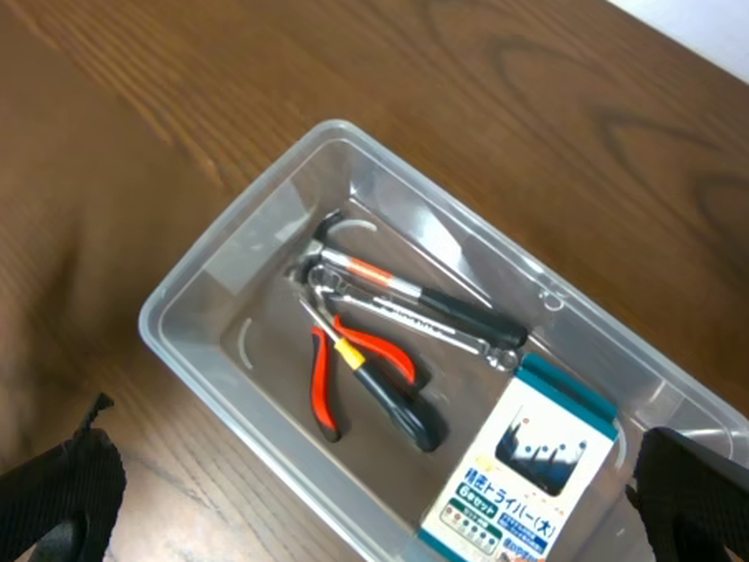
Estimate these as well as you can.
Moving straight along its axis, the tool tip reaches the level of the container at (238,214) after 22.8 centimeters.
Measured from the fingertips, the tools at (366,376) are 29.6 centimeters away.
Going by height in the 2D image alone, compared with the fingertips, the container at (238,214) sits higher.
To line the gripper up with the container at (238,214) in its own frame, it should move 8.0 centimeters left and 2.5 centimeters down.
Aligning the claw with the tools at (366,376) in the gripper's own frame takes 0.7 centimeters left and 15.5 centimeters down.
